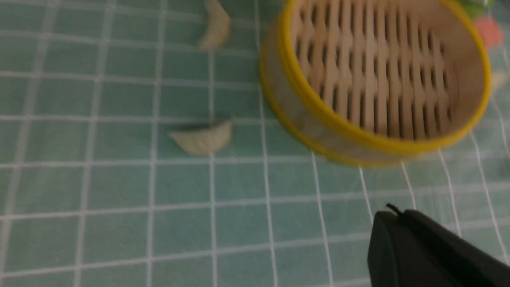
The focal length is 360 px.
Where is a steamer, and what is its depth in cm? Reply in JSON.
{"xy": [359, 137], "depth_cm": 30.2}
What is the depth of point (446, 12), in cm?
41.1
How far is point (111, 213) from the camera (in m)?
0.282
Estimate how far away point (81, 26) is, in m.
0.341
